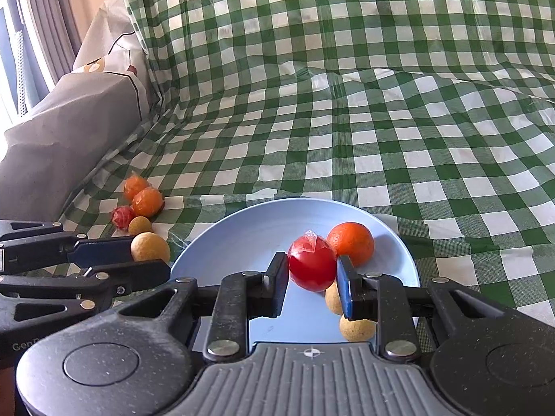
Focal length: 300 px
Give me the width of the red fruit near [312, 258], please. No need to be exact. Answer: about 3 cm
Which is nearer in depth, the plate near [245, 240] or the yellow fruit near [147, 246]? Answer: the yellow fruit
